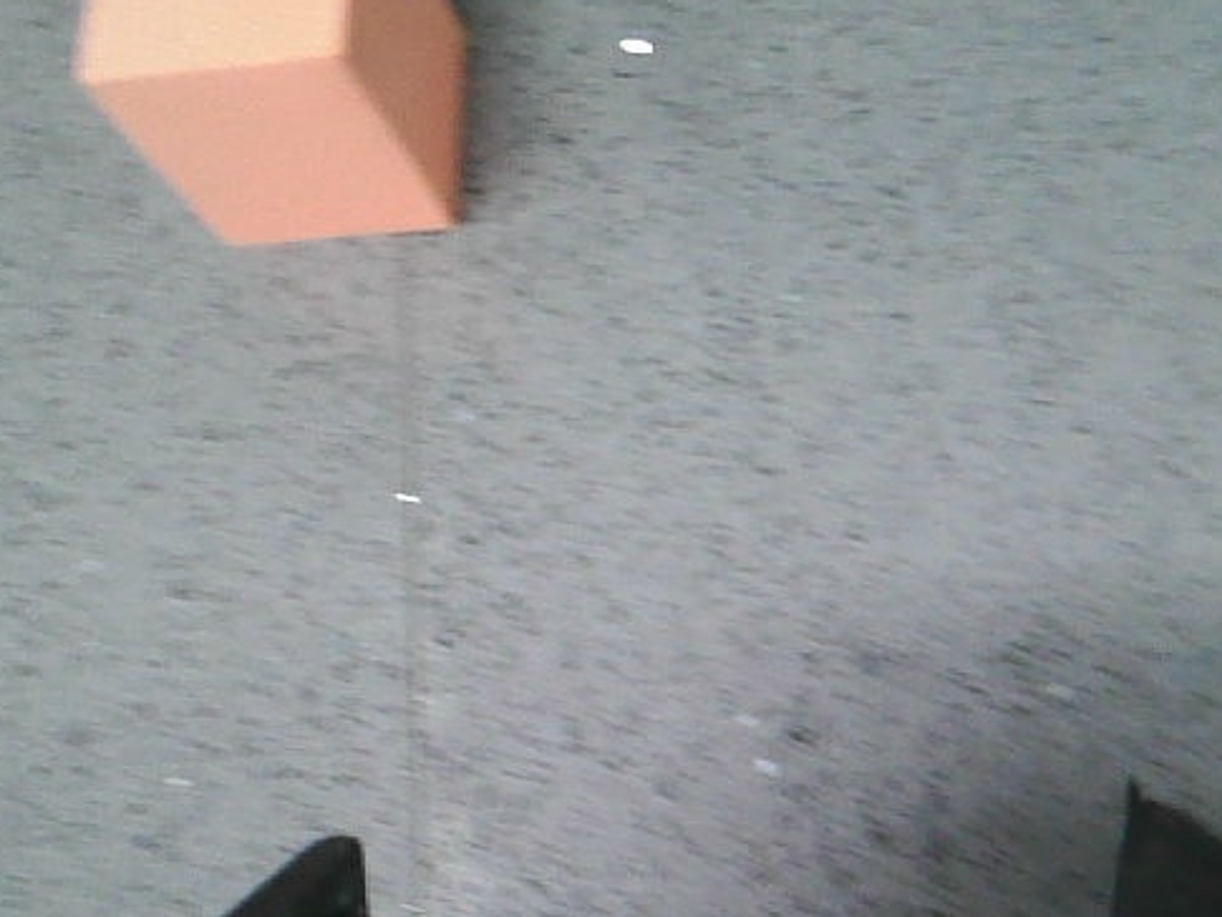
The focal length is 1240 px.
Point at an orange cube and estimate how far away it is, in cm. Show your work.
Pixel: (301, 117)
Edges: (114, 120), (462, 120)
Span in pixels = 462 - 114 = 348 px
Real span ≈ 8.1 cm
Distance = focal length · real span / span in pixels = 1240 · 8.1 / 348 = 28.9 cm
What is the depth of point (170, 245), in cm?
32.5
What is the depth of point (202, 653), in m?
0.287
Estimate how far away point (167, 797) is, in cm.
27.7
